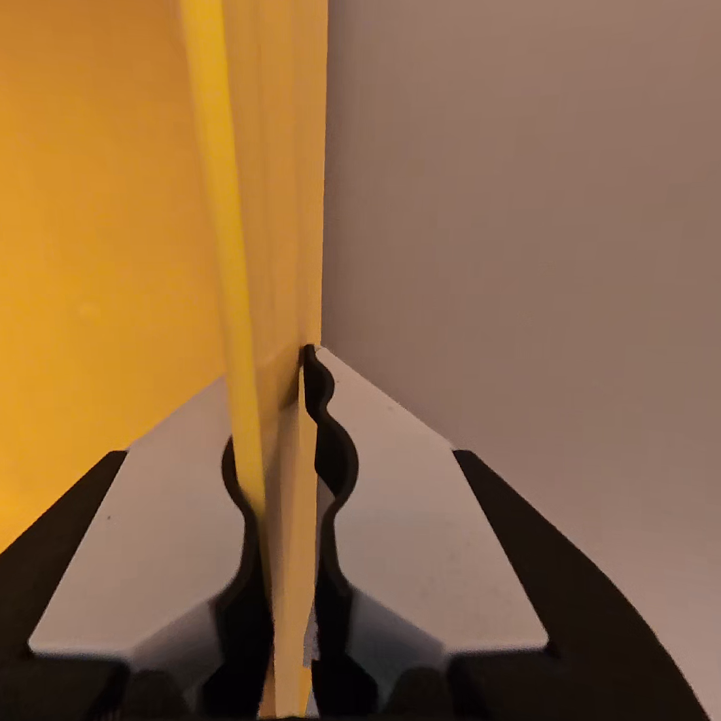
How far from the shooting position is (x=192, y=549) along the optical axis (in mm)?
72

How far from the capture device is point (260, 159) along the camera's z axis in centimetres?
8.5

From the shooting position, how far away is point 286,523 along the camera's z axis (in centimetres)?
13.1

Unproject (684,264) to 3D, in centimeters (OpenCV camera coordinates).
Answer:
(9.4, -2.7, 17.2)

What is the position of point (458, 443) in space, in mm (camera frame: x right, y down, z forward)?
(36, 33, 208)

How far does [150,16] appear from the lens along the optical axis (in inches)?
5.79

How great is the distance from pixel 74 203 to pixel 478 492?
16.2 cm

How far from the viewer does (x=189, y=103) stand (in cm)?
15.5

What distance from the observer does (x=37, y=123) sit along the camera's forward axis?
0.535 feet

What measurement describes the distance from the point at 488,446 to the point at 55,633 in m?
0.17

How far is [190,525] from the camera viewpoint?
76 millimetres

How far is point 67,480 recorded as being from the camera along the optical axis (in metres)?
0.23

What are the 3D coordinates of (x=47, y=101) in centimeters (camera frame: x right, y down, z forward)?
(-9.9, -8.1, 16.0)

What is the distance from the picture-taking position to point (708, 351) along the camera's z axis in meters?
0.18
